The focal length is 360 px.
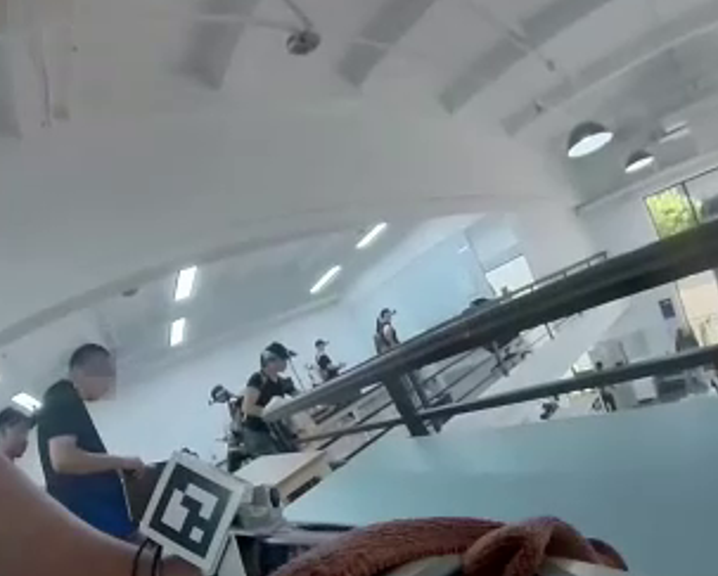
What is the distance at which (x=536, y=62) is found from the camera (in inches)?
157.29

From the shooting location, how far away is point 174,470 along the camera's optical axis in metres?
0.242

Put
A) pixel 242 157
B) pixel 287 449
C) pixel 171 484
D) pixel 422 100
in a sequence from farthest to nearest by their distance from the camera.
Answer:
pixel 422 100
pixel 242 157
pixel 287 449
pixel 171 484

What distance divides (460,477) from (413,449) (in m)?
0.324

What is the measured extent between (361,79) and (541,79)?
2485 mm

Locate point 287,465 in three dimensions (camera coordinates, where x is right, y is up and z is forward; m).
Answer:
(-0.382, -0.820, 1.649)

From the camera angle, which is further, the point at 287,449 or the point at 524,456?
the point at 287,449

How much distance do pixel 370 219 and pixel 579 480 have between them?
3.492 m

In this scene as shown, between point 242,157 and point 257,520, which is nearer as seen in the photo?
point 257,520

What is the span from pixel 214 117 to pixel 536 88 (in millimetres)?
4100

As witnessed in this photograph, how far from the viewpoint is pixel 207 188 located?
2.942 metres

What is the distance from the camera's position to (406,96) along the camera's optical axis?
4.417 m

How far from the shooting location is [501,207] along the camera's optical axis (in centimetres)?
512.3

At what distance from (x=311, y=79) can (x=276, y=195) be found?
1.387 m

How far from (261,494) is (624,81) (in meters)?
6.752

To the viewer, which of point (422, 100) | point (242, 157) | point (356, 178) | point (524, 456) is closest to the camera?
point (524, 456)

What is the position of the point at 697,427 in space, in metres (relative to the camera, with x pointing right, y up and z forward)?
(0.470, -0.178, 0.329)

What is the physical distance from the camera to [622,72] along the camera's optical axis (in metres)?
4.020

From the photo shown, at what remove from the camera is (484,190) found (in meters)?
4.782

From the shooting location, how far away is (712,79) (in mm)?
3767

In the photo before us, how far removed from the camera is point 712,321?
5061 mm

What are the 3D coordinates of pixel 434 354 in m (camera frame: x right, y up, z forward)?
(0.204, -0.181, 0.980)

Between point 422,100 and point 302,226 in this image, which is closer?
point 302,226
